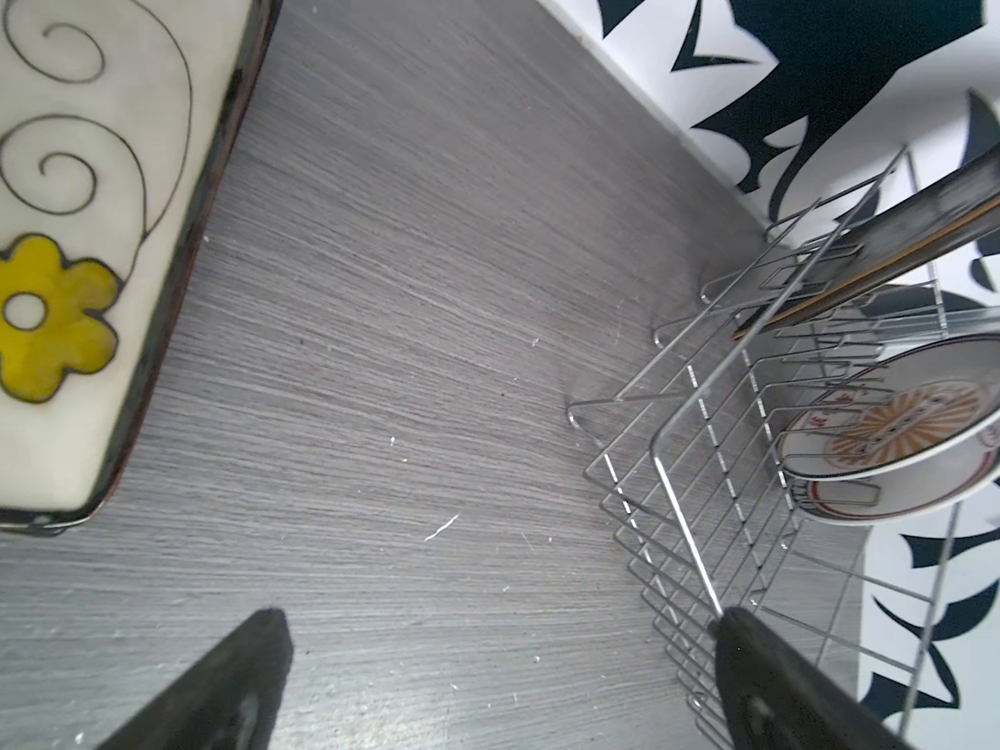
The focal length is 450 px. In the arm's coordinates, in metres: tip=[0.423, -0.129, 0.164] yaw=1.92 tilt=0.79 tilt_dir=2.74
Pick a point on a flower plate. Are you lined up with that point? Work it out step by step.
Flower plate: at (14, 242)
Where the gripper would land if it went straight down: (314, 518)
Offset right in the image ≈ -0.102 m
Offset up in the image ≈ 0.099 m
Image right, in the arm's axes = (cos(yaw), sin(yaw)) = (cos(1.92), sin(1.92)) = (-0.342, 0.940)
Image up, in the arm's axes = (-sin(yaw), cos(yaw)) = (-0.940, -0.342)
Move = offset right * image right + offset up * image up = -0.102 * (-0.342, 0.940) + 0.099 * (-0.940, -0.342) = (-0.058, -0.130) m
Goal = tip + move = (0.423, -0.129) + (-0.058, -0.130) = (0.365, -0.259) m
Distance to move = sqrt((-0.058)^2 + (-0.130)^2) = 0.142 m
Lined up (within 0.02 m)? 0.142 >= 0.02, so no
